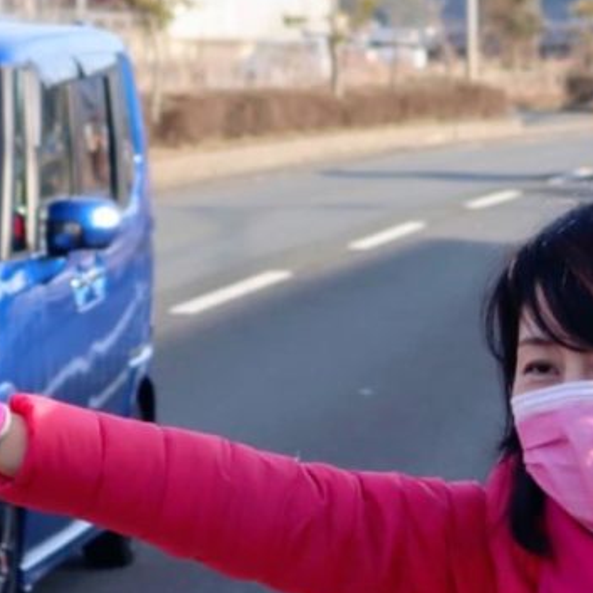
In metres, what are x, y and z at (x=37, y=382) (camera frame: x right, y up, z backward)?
(-0.80, -0.27, -8.18)

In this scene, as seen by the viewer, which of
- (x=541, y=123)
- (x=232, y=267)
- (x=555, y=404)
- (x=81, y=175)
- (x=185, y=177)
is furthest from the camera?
(x=541, y=123)

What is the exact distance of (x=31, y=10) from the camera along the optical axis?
58889 millimetres

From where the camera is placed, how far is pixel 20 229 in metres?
8.29

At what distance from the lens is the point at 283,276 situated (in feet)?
71.2

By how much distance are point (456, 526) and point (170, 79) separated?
2276 inches

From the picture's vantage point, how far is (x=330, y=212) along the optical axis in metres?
29.6

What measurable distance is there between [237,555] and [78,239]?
5.44 meters

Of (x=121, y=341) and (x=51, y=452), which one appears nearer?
(x=51, y=452)

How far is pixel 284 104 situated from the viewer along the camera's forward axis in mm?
47738

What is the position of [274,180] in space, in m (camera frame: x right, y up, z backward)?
(-0.30, 1.61, -36.63)

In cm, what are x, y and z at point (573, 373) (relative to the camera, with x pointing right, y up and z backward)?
(29, -8, -273)

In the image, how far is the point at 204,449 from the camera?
9.40 ft

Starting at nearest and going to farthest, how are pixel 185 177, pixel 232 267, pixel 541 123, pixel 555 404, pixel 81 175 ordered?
pixel 555 404 → pixel 81 175 → pixel 232 267 → pixel 185 177 → pixel 541 123

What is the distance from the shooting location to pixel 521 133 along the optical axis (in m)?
55.7

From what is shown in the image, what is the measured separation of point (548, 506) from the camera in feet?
9.22

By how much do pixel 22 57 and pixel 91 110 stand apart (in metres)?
1.00

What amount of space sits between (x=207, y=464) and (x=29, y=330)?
17.4ft

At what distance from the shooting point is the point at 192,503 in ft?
9.30

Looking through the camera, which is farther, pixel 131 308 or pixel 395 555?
pixel 131 308

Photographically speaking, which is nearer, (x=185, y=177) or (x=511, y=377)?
(x=511, y=377)

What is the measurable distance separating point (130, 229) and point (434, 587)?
6936 mm

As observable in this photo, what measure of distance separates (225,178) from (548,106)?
41330mm
